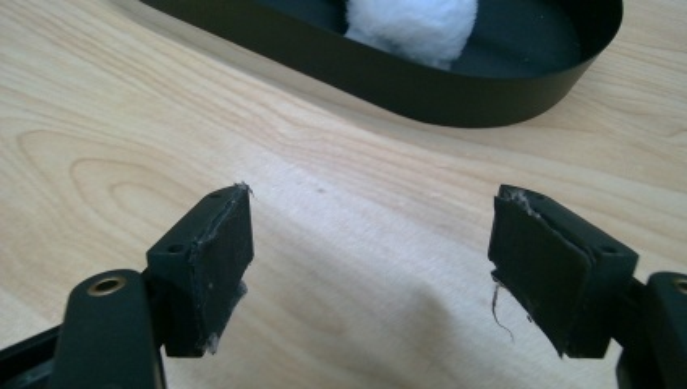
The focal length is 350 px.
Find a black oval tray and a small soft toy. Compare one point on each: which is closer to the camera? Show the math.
Black oval tray: at (537, 41), depth ≈ 19.2 cm
Small soft toy: at (418, 29), depth ≈ 13.5 cm
Compare the depths: 13.5 < 19.2
Closer to the camera: small soft toy
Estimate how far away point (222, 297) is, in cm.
7.7
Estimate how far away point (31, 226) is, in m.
0.127
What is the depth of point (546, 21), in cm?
20.1
